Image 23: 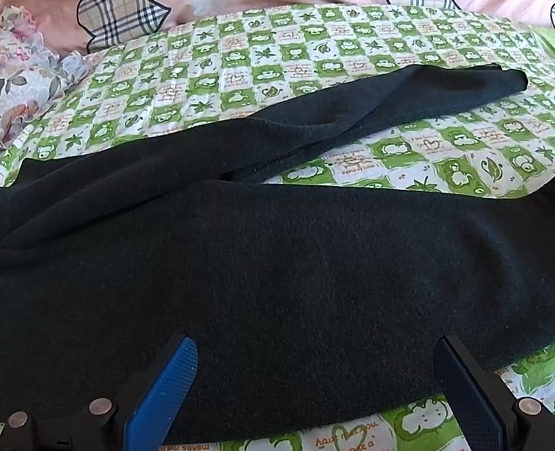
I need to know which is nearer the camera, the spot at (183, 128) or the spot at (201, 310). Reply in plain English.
the spot at (201, 310)
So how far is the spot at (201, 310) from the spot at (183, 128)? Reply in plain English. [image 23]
Approximately 21.4 cm.
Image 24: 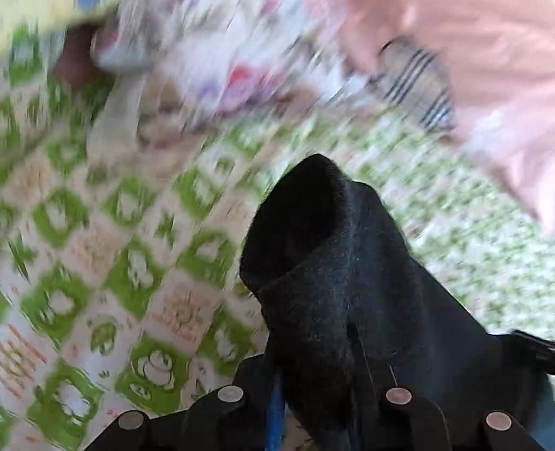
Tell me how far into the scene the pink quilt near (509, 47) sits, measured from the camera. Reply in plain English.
Close to 41.1 cm.
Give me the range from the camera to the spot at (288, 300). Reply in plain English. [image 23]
17.1 cm, roughly.
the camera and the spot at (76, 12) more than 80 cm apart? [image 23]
No.
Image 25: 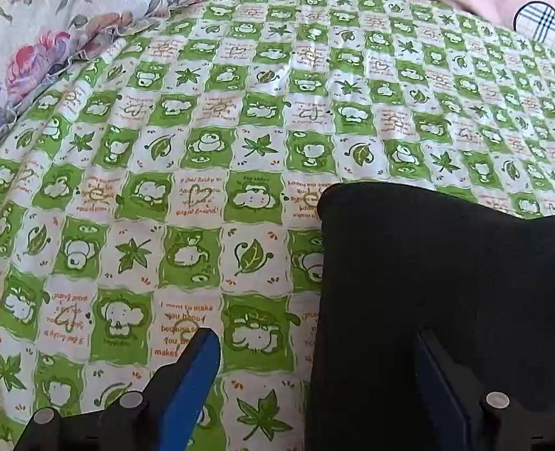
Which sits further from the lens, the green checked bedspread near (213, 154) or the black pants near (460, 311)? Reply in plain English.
Looks like the green checked bedspread.
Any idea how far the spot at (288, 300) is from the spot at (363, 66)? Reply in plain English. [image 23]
I'd say 35.8 cm.
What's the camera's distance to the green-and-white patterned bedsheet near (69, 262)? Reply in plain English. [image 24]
I'd estimate 19.7 cm.
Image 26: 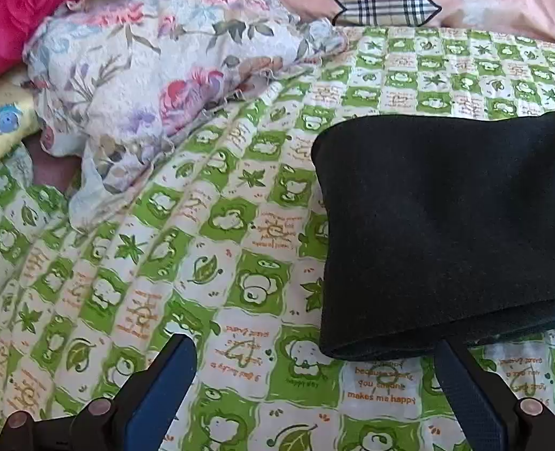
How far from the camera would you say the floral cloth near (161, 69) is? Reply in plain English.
32.7 cm, roughly.
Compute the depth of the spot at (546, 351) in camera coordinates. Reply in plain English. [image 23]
That's 13.5 cm.
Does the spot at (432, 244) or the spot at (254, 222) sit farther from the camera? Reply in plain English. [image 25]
The spot at (254, 222), by depth.
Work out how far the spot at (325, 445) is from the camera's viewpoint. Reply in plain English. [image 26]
Somewhere near 13.2 cm.
